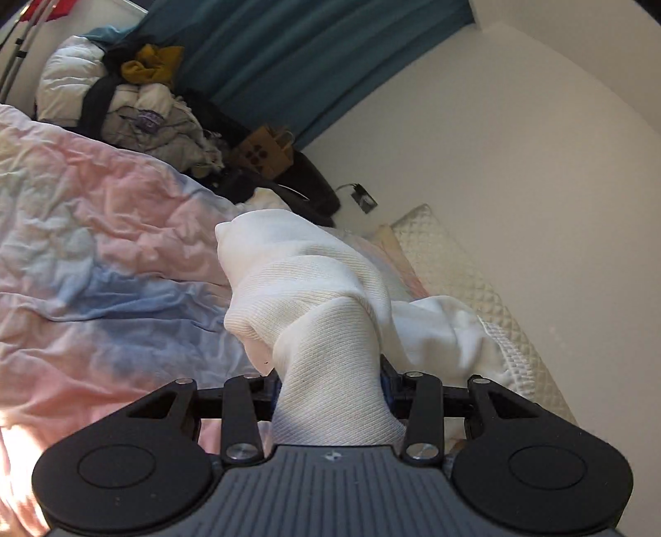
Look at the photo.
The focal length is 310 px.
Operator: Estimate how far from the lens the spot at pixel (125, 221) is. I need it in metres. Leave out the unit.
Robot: 0.479
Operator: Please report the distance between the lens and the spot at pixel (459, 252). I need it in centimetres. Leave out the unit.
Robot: 130.7
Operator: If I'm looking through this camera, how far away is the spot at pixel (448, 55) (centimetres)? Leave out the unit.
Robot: 155.6
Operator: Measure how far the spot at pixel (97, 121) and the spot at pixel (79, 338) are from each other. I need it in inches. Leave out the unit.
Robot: 36.7
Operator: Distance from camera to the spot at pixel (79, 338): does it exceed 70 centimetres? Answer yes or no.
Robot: no
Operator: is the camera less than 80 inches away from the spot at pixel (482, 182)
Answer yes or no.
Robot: yes
